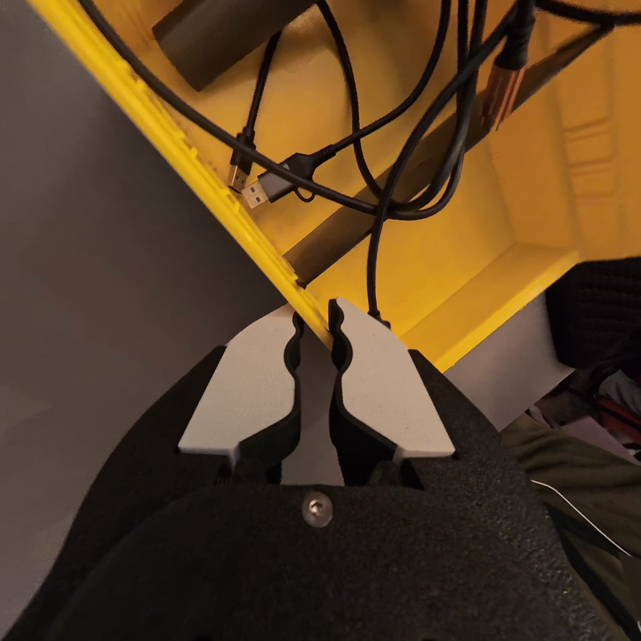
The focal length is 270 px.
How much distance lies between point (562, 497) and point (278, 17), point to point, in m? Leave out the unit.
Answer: 0.566
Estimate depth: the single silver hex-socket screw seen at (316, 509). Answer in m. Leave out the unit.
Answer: 0.052
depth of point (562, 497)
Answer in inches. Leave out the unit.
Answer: 14.3
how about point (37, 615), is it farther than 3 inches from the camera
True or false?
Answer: False.
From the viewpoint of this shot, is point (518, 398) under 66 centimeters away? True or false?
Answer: True.
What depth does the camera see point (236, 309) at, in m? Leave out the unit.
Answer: 0.205
